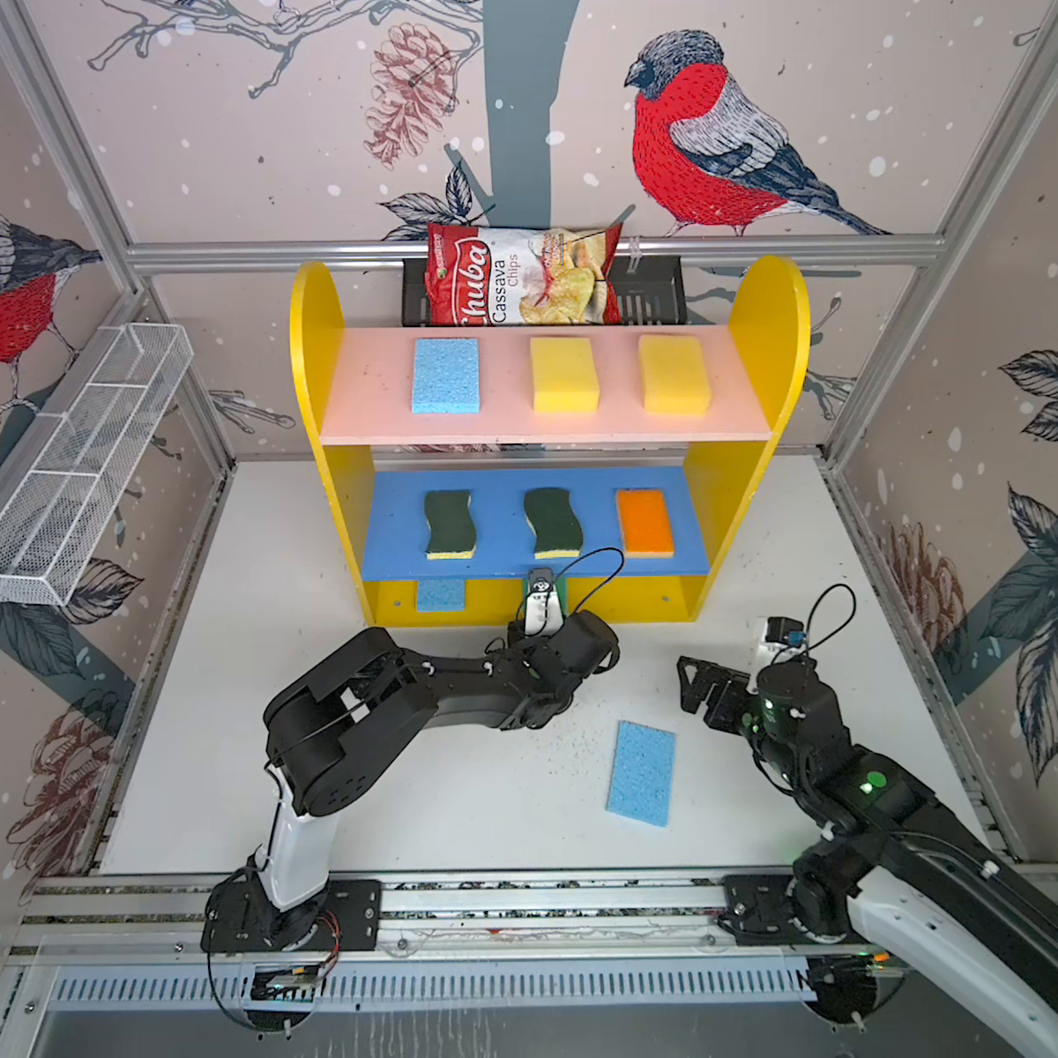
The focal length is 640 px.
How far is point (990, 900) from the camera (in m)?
0.492
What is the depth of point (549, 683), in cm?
72.6
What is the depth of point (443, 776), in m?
0.857
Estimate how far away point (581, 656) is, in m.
0.724
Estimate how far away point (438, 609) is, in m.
0.992
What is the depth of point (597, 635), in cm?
72.6
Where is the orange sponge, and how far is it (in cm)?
(645, 517), 93.3 cm
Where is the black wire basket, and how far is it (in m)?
(654, 294), 0.956 m
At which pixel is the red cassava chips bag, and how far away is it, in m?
(477, 276), 0.890 m
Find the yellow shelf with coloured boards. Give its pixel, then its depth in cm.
(458, 466), 125.5 cm
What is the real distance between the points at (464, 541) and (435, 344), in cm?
28.0
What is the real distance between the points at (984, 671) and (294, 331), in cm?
100.3
